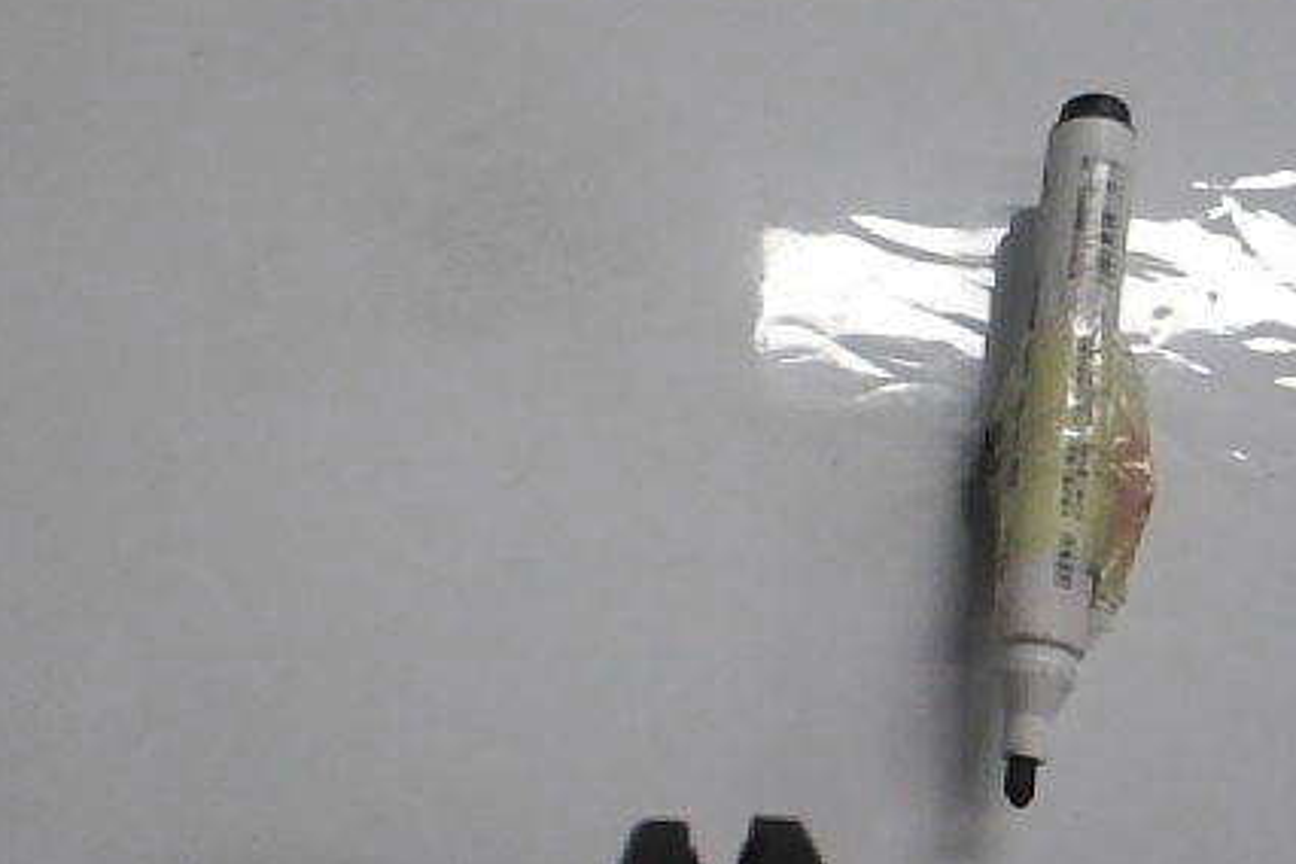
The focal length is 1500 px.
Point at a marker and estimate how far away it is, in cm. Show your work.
Position in the image: (1069, 418)
Edge pixels: (989, 453), (1144, 446)
Apparent span = sqrt((1144 - 989)^2 + (453 - 446)^2) = 155 px
True span: about 2.6 cm
Distance from the camera = focal length * true span / apparent span = 1500 * 2.6 / 155 = 25.2 cm
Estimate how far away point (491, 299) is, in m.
0.277
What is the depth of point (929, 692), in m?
0.260
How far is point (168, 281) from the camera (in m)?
0.274
